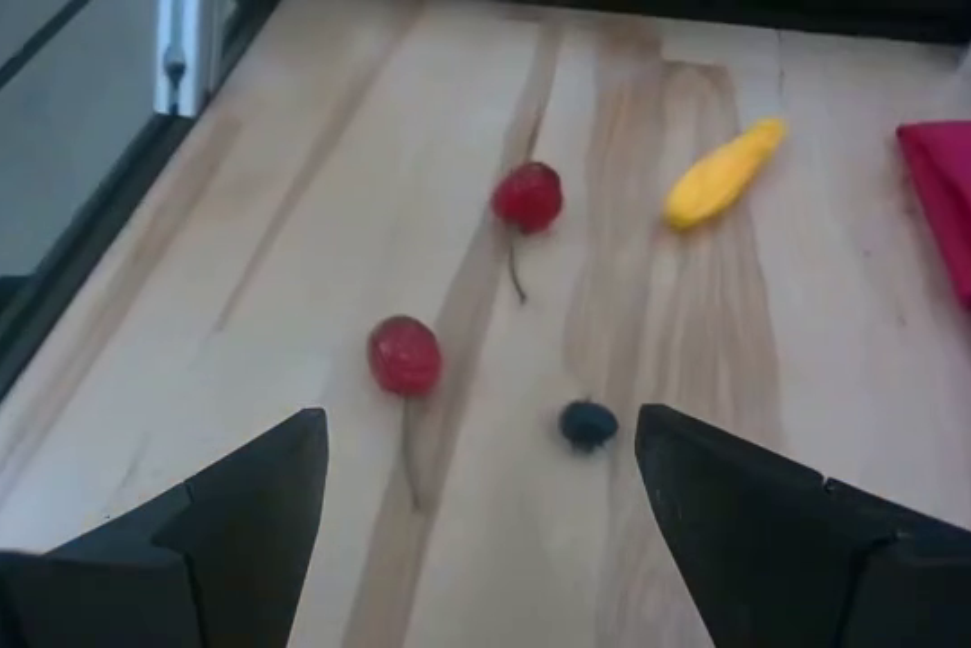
The dark berry — how far ahead of the fingertips along the approach axis? In centimeters, please. Answer: Approximately 4.4 cm.
To get my fingers lined up with the dark berry, which way and how far do I move sideways? In centimeters, please. Answer: Looks like 3.3 cm right.
For the black frame rail, what's the left/right correction for the gripper? In centimeters, please. Answer: It's 12.7 cm left.
How far ahead along the tool axis is the black frame rail from the TCP? In centimeters, please. Answer: I'd say 15.8 cm.
